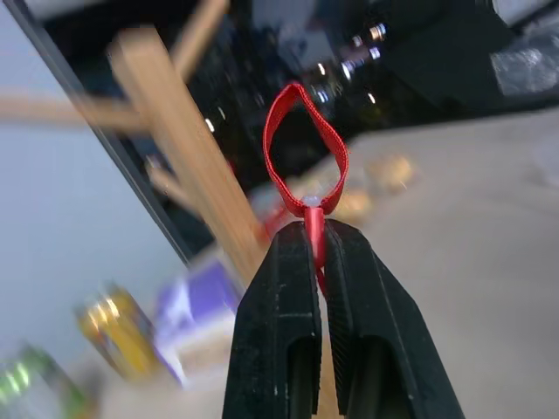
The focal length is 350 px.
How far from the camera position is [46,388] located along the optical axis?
0.349 metres

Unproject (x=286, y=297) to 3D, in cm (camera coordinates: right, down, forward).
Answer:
(0.1, 1.7, 6.7)

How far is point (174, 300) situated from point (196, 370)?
9.0 cm

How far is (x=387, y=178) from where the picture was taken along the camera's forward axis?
1.718ft

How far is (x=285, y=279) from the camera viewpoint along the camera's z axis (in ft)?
0.231

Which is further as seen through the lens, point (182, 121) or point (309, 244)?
point (182, 121)

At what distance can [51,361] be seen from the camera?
1.177ft

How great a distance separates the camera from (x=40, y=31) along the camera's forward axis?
3.310 feet

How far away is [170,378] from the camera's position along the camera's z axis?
40.6 centimetres

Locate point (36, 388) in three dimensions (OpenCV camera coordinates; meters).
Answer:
(-0.245, 0.179, 0.343)

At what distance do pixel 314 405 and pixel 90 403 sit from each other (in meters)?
0.442

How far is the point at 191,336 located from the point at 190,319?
1.8 centimetres

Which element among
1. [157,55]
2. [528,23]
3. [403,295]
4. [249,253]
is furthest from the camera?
[528,23]

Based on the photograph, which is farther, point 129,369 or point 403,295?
point 129,369

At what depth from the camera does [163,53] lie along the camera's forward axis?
165 mm

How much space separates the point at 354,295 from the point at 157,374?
434 mm

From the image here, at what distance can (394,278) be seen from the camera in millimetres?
71

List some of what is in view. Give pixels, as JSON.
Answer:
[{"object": "red keychain", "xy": [304, 154]}]
